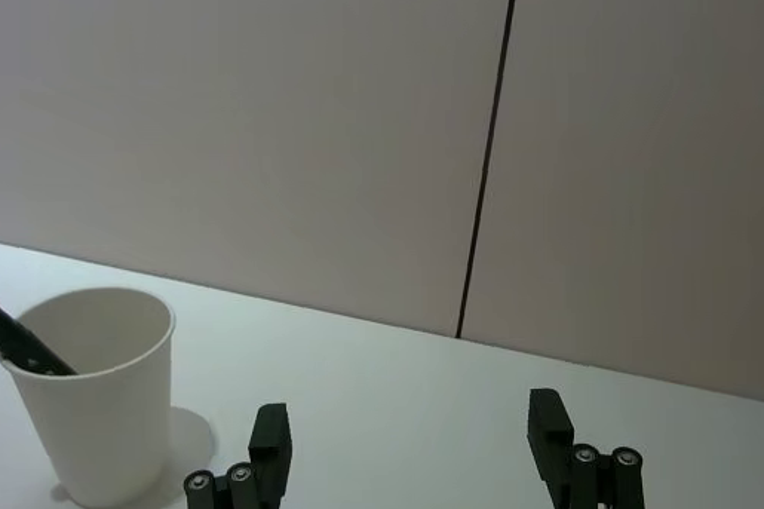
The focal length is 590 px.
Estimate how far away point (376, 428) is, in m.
0.427
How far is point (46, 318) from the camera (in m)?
0.339
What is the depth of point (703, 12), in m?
0.369
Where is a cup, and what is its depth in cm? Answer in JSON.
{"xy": [91, 399], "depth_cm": 29.7}
